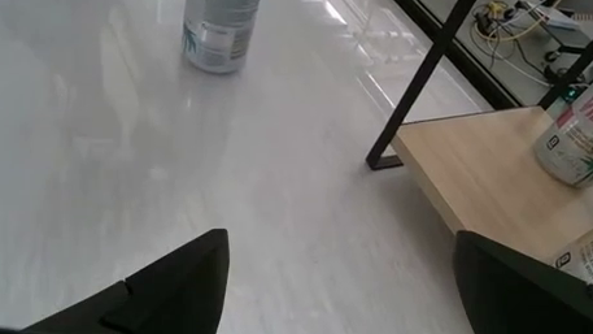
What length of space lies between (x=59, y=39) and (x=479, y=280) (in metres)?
0.371

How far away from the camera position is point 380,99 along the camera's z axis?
432 mm

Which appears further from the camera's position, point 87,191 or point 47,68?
point 47,68

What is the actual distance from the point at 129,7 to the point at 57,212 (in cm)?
23.8

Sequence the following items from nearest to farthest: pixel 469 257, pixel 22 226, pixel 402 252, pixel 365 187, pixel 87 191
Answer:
pixel 469 257
pixel 22 226
pixel 87 191
pixel 402 252
pixel 365 187

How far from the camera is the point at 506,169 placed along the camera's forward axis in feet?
1.083

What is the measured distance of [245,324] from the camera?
9.35 inches

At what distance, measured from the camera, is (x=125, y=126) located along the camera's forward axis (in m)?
0.308

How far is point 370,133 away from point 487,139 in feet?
0.329

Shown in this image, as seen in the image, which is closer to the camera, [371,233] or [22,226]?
[22,226]

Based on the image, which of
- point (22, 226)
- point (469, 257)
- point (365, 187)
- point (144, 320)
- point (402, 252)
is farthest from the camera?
point (365, 187)

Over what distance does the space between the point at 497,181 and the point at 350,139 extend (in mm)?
125

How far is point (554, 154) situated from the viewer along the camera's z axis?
1.106 ft

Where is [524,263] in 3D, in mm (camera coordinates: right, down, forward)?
(46, 19, 83)

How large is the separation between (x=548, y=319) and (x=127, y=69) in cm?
34.9

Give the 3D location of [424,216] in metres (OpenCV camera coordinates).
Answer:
(0.104, 0.040, 0.339)

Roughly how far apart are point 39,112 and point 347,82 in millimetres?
273

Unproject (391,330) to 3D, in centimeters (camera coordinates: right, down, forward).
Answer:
(6.0, 10.3, 26.2)

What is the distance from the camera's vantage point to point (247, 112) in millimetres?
358

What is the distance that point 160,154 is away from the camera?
0.302m

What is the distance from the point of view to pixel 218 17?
1.114ft

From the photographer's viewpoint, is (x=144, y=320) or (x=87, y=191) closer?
(x=144, y=320)

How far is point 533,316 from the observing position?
74 millimetres
